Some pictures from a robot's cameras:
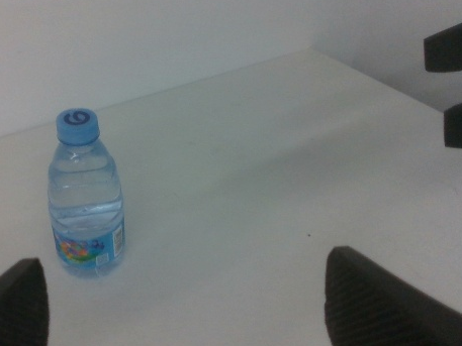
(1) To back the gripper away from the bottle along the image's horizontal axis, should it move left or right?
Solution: right
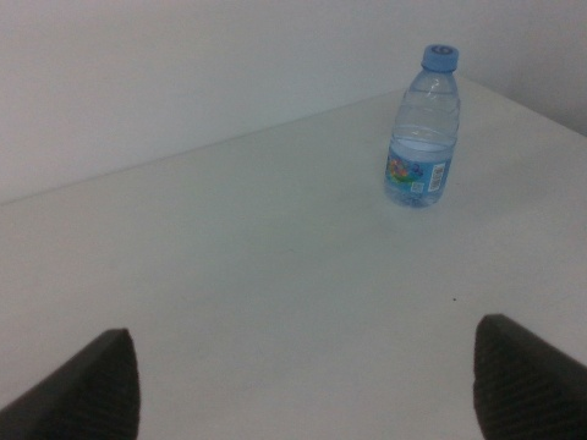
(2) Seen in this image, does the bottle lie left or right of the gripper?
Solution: right
